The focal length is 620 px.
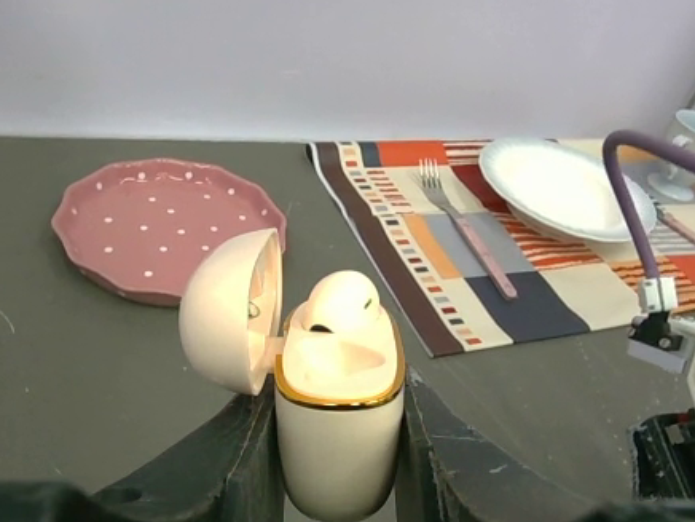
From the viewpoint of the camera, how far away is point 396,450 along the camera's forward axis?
0.11m

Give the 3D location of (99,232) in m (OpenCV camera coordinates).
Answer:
(-0.212, -0.024, 0.529)

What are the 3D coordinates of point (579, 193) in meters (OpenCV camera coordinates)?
(0.279, -0.080, 0.758)

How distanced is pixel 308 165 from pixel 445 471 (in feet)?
2.10

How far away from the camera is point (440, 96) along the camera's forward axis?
2.652 feet

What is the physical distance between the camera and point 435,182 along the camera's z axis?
0.73 m

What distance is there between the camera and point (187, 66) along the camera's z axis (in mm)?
675

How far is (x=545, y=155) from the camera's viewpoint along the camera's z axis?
787mm

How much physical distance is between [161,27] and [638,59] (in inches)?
25.04

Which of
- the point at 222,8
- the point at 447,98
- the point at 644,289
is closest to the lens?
the point at 644,289

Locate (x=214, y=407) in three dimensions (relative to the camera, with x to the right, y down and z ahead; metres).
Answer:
(-0.093, 0.102, 0.428)

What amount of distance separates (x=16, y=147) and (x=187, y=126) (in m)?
0.18

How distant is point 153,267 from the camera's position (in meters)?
0.51

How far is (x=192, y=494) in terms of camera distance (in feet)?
0.24

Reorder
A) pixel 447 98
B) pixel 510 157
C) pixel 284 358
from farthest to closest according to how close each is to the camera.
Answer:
1. pixel 447 98
2. pixel 510 157
3. pixel 284 358

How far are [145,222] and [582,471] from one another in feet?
1.36

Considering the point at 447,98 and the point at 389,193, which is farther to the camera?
the point at 447,98

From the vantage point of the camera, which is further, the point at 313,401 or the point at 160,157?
the point at 160,157

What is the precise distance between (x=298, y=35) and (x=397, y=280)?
0.30m

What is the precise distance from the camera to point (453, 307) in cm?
56.7

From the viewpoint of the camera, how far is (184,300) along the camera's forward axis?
106 mm

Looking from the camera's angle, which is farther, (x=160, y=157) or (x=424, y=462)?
(x=160, y=157)

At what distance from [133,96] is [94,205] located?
6.99 inches
